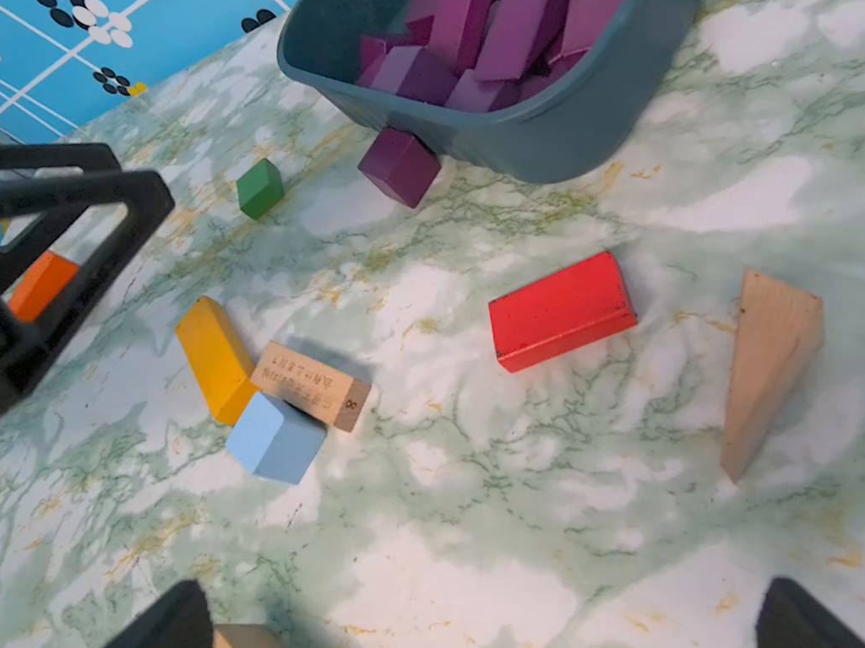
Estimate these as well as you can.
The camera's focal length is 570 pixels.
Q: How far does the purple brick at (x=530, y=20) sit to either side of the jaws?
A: right: 2.7 centimeters
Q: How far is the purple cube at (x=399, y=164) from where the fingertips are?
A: 24.8 centimeters
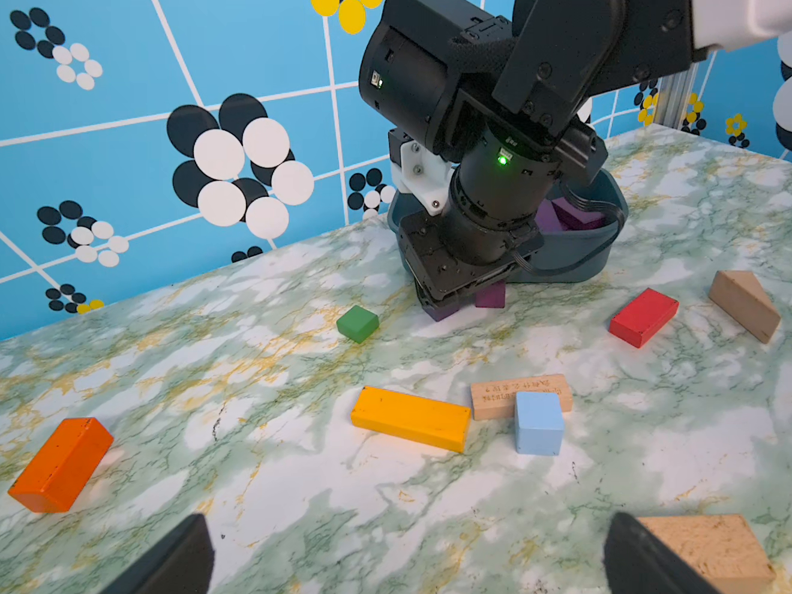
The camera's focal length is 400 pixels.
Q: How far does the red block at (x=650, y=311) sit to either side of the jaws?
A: right: 22.5 centimeters
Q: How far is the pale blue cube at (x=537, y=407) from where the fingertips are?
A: 21.8 centimeters
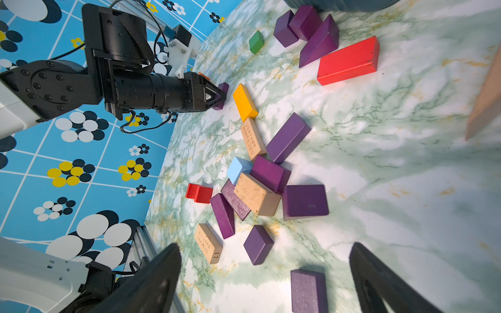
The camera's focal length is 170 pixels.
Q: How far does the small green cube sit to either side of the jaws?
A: left: 1.1 centimeters
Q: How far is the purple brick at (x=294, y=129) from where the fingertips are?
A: 14.7 centimeters
